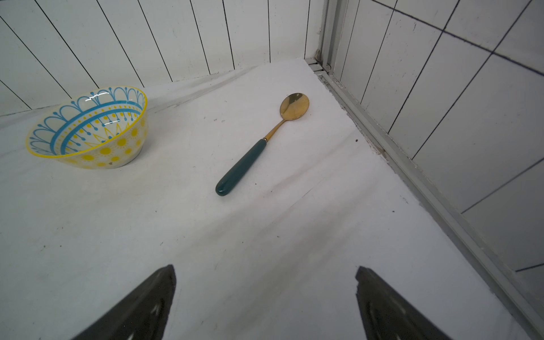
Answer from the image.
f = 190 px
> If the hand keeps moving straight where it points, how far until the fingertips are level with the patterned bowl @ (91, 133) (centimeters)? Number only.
18.4
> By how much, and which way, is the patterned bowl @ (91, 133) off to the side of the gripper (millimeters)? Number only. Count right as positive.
-237
